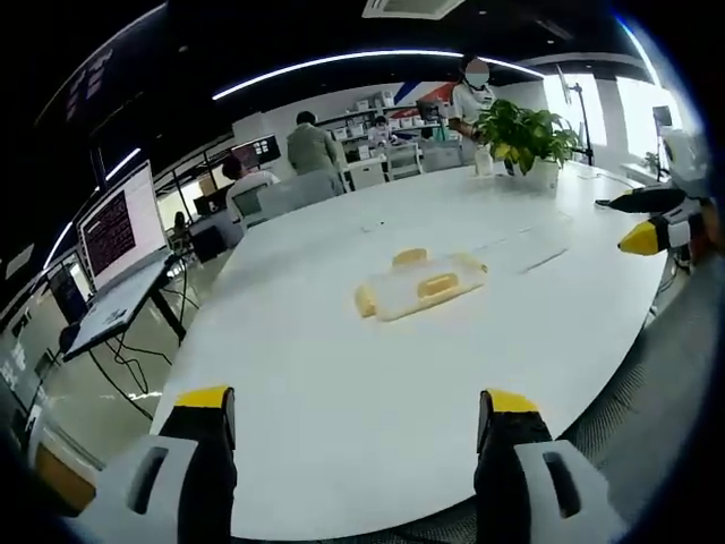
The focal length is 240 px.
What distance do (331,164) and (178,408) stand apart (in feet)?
8.874

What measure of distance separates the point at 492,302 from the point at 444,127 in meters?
4.459

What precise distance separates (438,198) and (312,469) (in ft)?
2.532

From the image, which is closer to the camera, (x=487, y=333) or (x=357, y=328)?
(x=487, y=333)

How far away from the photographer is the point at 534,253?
34.0cm

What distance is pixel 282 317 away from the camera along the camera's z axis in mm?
374

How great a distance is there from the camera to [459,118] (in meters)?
1.210

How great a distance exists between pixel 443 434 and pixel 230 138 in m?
6.116

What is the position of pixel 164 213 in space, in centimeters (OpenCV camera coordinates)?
(-442.3, -155.3, 399.8)

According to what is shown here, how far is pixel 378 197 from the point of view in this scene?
89.9cm

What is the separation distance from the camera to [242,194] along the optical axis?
6.425ft

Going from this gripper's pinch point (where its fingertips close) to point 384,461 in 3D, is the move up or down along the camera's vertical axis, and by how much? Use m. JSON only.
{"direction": "down", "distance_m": 0.101}

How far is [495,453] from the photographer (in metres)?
0.055

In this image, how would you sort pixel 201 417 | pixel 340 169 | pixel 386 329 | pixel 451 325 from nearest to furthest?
pixel 201 417 < pixel 451 325 < pixel 386 329 < pixel 340 169

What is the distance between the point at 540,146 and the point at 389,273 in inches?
26.92

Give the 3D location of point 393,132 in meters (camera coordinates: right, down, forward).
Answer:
(0.729, -3.052, 4.179)

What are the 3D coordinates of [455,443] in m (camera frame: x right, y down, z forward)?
(0.082, 0.136, 0.154)

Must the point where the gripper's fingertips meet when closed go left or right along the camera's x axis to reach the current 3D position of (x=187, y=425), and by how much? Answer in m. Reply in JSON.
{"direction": "left", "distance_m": 0.063}

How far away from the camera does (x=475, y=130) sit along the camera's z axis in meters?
1.147

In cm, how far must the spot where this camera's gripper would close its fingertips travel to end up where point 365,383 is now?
12.5

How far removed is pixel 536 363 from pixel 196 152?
248.37 inches

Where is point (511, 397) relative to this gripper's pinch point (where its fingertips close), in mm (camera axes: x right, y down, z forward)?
(72, 2, -41)

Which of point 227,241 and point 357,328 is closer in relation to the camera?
point 357,328

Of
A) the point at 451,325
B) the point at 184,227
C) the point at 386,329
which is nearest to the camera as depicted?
the point at 451,325

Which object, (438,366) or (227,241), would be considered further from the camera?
(227,241)

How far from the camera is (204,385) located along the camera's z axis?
0.899 ft

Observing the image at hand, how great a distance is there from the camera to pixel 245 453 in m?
0.181
